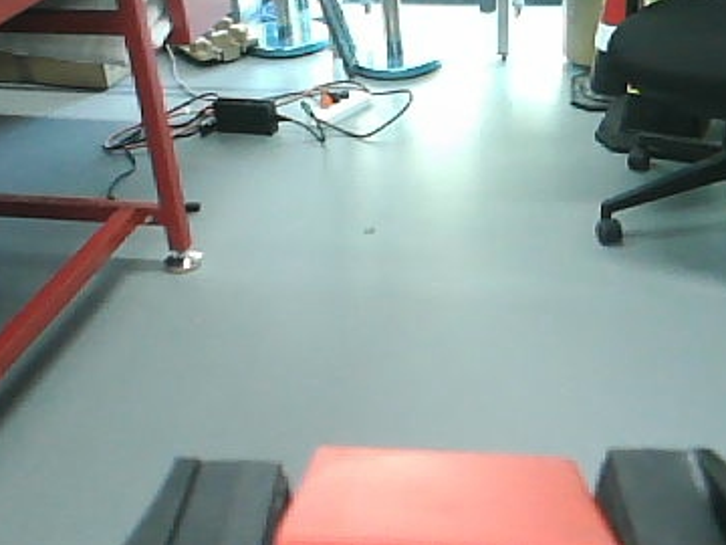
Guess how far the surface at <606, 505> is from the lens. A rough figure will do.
0.1 m
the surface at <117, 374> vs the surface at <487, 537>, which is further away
the surface at <117, 374>
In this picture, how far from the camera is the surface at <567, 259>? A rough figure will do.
2.0 m
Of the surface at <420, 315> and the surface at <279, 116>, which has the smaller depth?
the surface at <420, 315>
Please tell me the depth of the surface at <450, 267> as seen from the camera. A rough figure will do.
2.0 m
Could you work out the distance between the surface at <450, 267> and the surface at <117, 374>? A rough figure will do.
0.7 m
